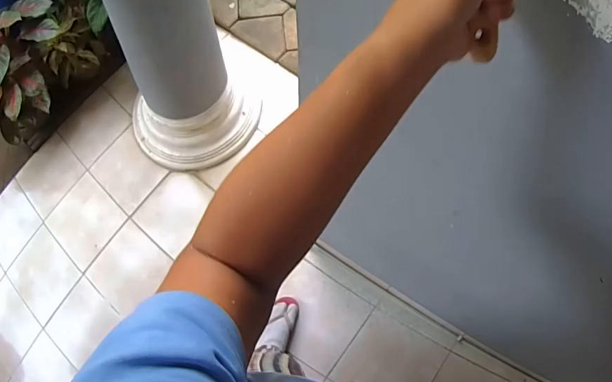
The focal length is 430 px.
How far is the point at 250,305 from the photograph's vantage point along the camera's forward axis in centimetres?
30.2

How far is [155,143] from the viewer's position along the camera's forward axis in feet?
5.181

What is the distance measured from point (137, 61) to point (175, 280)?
109.4 centimetres

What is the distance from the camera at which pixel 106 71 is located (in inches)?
66.92

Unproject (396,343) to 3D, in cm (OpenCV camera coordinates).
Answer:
(27.1, 51.1, 133.9)

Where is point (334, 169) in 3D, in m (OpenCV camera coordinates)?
(0.018, -0.014, 0.277)

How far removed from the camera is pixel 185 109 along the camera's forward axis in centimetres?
146.5

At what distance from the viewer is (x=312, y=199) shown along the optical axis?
0.287m

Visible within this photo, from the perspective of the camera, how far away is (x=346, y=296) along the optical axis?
1407 millimetres

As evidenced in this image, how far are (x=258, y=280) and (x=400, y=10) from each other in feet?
0.689

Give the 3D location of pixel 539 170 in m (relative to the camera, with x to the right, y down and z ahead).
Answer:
(0.282, -0.018, 0.469)

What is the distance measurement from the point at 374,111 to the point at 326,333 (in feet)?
3.963

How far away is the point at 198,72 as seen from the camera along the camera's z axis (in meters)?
1.331

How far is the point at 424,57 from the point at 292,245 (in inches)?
6.37

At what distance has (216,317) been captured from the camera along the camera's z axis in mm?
256

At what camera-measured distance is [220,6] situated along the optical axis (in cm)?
190.3
